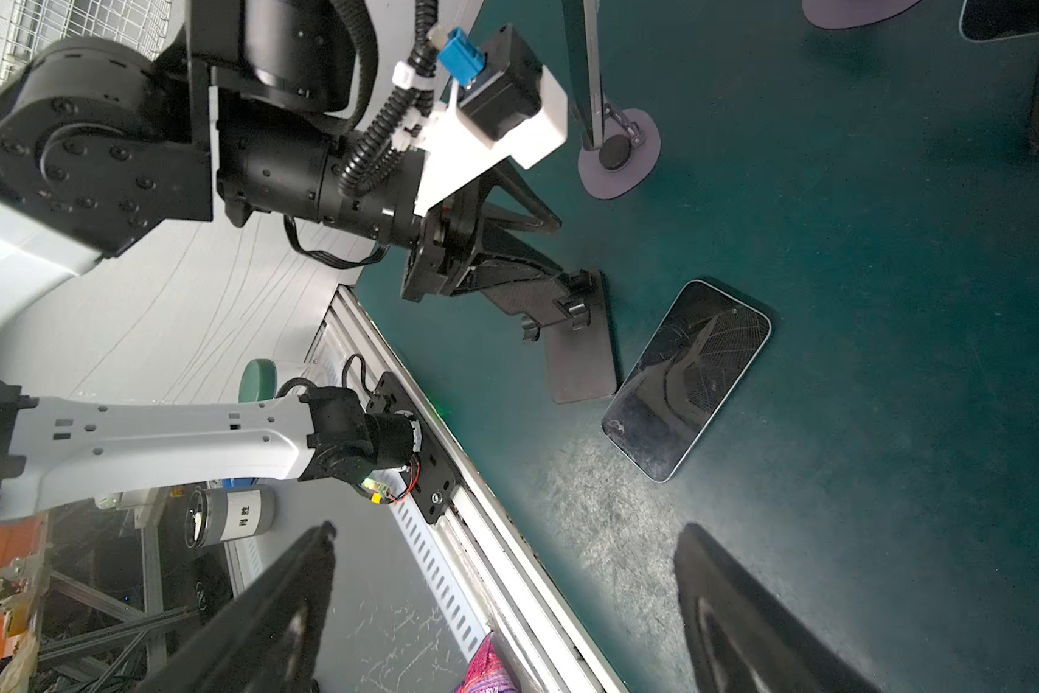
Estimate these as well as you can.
Query: If the dark phone were pushed directly away from the centre of the photo, which way would it move in the image, left or right?
Result: right
Query: If the robot grabbed at the view's centre and missed the dark phone, which way should the next attempt move, right or left?
Result: right
